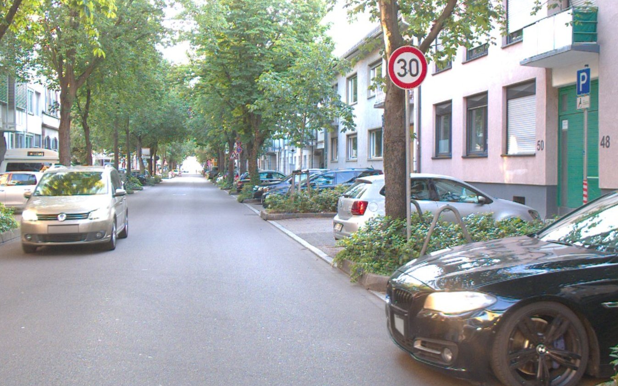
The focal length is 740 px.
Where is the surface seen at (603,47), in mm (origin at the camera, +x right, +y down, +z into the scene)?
(6500, -3078, 16648)

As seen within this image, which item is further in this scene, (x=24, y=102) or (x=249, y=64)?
(x=24, y=102)

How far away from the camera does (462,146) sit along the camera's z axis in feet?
83.0

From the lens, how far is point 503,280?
5352 millimetres

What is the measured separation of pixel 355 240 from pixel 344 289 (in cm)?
143

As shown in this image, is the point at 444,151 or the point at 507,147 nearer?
the point at 507,147

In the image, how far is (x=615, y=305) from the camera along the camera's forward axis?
17.4 feet

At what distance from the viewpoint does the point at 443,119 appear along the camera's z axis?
28823 mm

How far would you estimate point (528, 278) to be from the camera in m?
5.25

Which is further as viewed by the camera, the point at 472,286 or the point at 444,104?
the point at 444,104

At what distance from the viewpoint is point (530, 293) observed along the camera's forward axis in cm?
517

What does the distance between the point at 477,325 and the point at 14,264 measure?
944 centimetres

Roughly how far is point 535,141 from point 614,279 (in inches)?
618

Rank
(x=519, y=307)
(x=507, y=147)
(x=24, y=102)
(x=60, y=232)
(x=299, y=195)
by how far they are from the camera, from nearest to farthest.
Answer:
1. (x=519, y=307)
2. (x=60, y=232)
3. (x=507, y=147)
4. (x=299, y=195)
5. (x=24, y=102)

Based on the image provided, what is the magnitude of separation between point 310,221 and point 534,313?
1689 centimetres

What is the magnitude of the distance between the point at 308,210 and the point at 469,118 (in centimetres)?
617

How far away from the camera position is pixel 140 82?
40034 mm

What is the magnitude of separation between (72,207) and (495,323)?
10756 mm

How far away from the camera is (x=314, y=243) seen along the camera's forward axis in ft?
52.8

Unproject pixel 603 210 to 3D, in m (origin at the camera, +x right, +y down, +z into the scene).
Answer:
(2.61, 0.14, 6.75)

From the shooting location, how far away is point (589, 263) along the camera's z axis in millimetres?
5386

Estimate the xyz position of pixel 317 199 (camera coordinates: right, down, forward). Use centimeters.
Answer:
(28, 21, 2433)

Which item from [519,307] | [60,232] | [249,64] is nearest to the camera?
[519,307]
